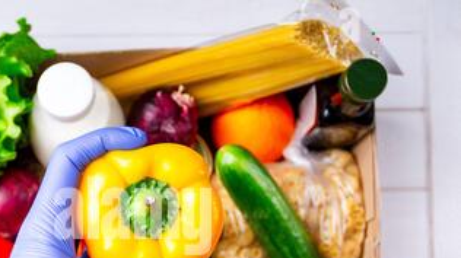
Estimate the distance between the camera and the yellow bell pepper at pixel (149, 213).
659 millimetres
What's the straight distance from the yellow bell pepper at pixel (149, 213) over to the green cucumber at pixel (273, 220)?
166 millimetres
